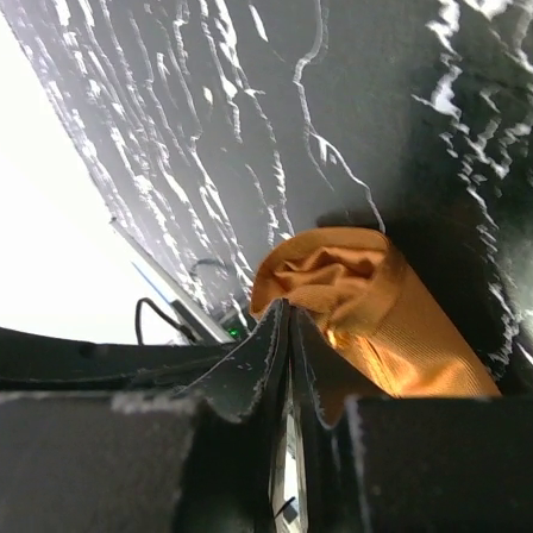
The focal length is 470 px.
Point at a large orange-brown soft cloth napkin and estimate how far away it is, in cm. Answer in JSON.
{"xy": [375, 312], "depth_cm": 13.8}
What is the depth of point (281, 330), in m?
0.118
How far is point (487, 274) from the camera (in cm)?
12.1
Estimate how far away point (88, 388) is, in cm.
15.2
